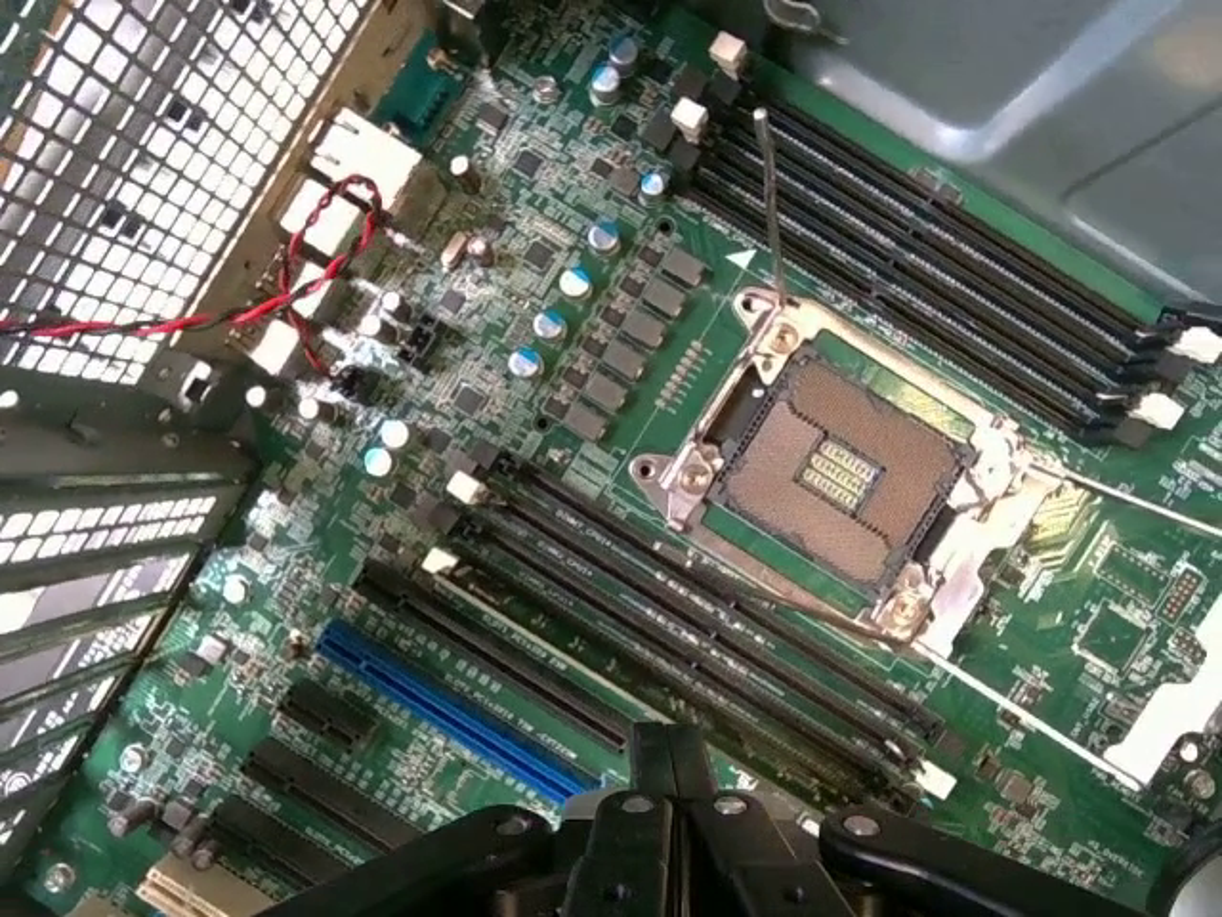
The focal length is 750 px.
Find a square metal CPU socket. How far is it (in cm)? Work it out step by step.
Position in the image: (837, 472)
Opposite edges: (751, 419), (929, 527)
Apparent size = √((929 - 751)² + (527 - 419)²) = 208 px
True size ≈ 5.9 cm
Depth = focal length · true size / apparent size = 750 · 5.9 / 208 = 21.3 cm
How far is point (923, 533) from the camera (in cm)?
21.2
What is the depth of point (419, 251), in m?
0.217
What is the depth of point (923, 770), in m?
0.200
